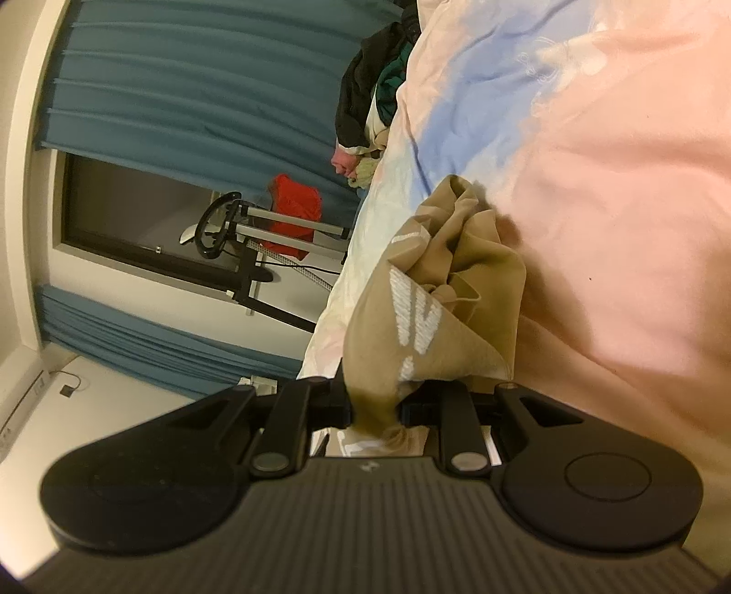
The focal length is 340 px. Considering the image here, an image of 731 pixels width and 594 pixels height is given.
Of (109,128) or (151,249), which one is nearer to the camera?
(109,128)

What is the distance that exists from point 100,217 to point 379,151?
1.71 metres

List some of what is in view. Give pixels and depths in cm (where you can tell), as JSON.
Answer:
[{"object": "tan garment", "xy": [439, 293]}, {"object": "bed", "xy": [617, 183], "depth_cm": 13.3}]

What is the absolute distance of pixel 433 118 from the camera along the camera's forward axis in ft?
1.26

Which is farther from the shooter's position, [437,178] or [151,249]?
[151,249]

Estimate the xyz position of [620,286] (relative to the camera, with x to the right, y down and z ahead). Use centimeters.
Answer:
(11.4, 0.1, 12.5)

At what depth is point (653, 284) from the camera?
0.354 feet

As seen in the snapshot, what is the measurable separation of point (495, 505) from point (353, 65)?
1264 mm

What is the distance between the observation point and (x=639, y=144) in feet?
0.39

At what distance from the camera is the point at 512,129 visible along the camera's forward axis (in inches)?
8.93

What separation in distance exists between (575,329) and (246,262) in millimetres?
1774

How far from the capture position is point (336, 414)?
90 millimetres

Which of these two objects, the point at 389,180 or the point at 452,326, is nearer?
the point at 452,326

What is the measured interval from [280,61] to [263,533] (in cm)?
161.6

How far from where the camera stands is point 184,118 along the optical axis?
1.25 metres

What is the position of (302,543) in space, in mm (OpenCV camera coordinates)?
(-10, 38, 38)

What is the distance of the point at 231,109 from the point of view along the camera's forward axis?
1.28 meters

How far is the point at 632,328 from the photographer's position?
0.375ft
